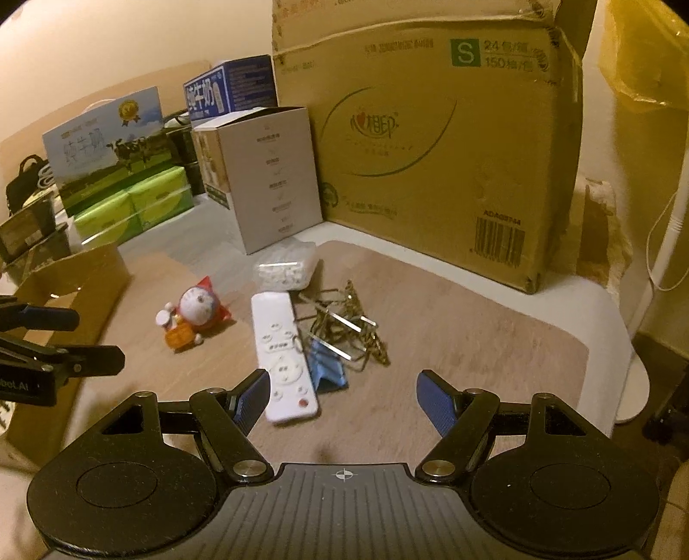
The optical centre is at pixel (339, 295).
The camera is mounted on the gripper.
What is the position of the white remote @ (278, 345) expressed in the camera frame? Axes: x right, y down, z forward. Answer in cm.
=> -5.4, 4.0, 26.9
